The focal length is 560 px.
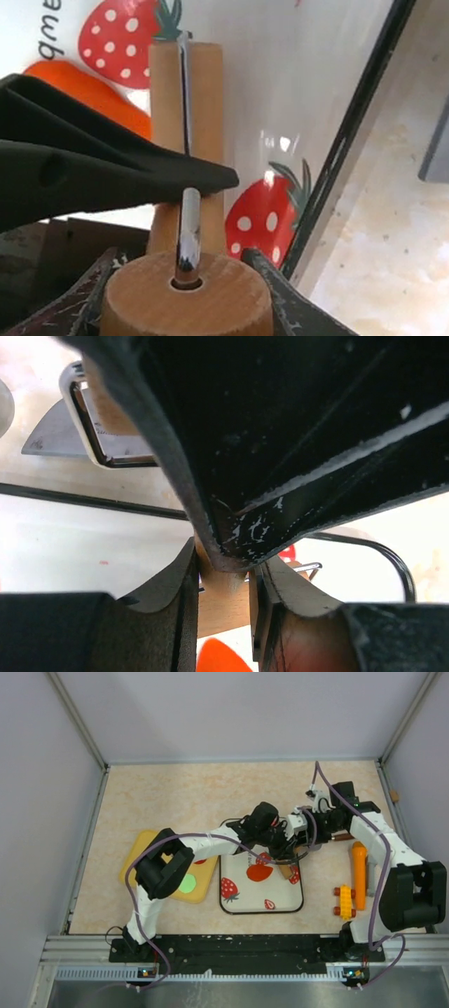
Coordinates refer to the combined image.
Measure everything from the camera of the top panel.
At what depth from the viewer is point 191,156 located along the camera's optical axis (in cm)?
18.9

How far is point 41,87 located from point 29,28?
0.446 ft

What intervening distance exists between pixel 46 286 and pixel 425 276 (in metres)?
0.162

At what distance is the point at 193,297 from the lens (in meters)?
0.093

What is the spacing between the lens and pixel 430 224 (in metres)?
0.230

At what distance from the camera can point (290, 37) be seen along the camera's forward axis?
22.9cm

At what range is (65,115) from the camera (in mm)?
173

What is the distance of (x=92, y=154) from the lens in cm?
16.0

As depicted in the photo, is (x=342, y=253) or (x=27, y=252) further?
(x=342, y=253)

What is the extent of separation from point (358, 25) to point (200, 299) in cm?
15.7

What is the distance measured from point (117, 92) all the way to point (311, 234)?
11.8cm

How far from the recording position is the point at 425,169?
7.51 inches

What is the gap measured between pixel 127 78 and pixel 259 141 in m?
0.074

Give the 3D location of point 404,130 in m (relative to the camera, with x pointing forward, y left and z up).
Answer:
(0.223, -0.071, 0.015)

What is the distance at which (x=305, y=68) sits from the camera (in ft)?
0.758

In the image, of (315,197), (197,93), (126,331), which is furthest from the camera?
(315,197)

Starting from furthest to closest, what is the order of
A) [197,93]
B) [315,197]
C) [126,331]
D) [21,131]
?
[315,197] → [197,93] → [21,131] → [126,331]

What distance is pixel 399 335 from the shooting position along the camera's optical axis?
25.3 cm

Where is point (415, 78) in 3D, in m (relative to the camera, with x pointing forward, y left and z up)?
(0.215, -0.073, 0.034)

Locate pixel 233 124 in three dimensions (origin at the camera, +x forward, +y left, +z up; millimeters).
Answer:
(254, -4, 20)

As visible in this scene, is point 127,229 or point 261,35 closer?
point 127,229

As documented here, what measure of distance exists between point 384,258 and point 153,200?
0.423 ft

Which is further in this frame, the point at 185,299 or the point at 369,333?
the point at 369,333
